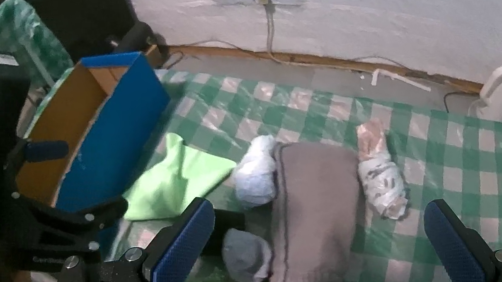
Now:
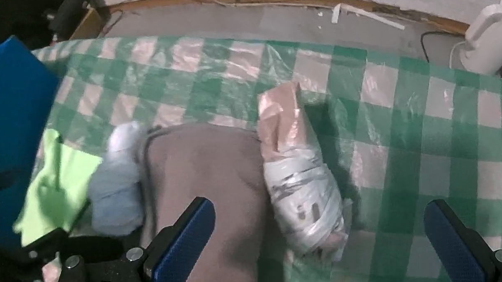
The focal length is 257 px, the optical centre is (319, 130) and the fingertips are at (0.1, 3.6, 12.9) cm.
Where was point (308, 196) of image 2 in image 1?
[389, 174]
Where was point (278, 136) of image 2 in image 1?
[370, 146]
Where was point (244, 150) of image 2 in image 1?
[347, 157]
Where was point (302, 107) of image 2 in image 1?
[383, 132]
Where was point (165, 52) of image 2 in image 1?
[283, 95]
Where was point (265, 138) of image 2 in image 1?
[364, 147]
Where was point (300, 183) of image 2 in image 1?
[384, 168]
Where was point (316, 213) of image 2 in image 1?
[392, 183]
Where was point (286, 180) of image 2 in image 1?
[377, 167]
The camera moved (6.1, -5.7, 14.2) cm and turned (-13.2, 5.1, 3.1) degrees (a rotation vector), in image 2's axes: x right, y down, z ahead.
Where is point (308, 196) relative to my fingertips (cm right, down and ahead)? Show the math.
Match in image 1: (389, 174)
Lens distortion: small
Without the rotation = (389, 174) rotated by (13.2, -5.1, -3.1) degrees = (365, 111)
Disparity in y = 111 − 196 = -85 px
Pixels from centre = 111 − 130 = -19 px
Depth = (focal length × move down − pixels from centre × move ahead) ÷ disparity = (257 × (-5.7) − (-19) × 14.2) ÷ (-85) = (-1464.9 − (-269.8)) ÷ (-85) = -1195.1 ÷ (-85) = 14.1 cm
Right of the camera = (x − centre x) × depth ÷ focal length = (308 − 319) × 14.1 ÷ 257 = -0.6 cm
Down from the camera = (y − centre y) × depth ÷ focal length = (196 − 130) × 14.1 ÷ 257 = 3.6 cm
Offset = (right, down, depth) − fingertips = (-0.6, 3.6, 14.1) − (0.1, 3.6, 12.9) = (-0.7, 0.0, 1.2) cm
Would closing now pinch that exact spot? maybe
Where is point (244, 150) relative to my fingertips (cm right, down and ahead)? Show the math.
Match in image 1: (347, 157)
Lens distortion: small
Without the rotation = (347, 157) rotated by (13.2, -5.1, -3.1) degrees = (324, 97)
Disparity in x = 324 − 244 = 80 px
Pixels from centre = 324 − 319 = 5 px
Depth = (focal length × move right − pixels from centre × move ahead) ÷ disparity = (257 × 6.1 − 5 × 14.2) ÷ 80 = (1567.7 − 71) ÷ 80 = 1496.7 ÷ 80 = 18.7 cm
Right of the camera ≈ -5.7 cm
Down from the camera ≈ 1.6 cm
Offset = (right, down, depth) − fingertips = (-5.7, 1.6, 18.7) − (0.1, 3.6, 12.9) = (-5.8, -2.0, 5.8) cm
Would closing now pinch that exact spot? no
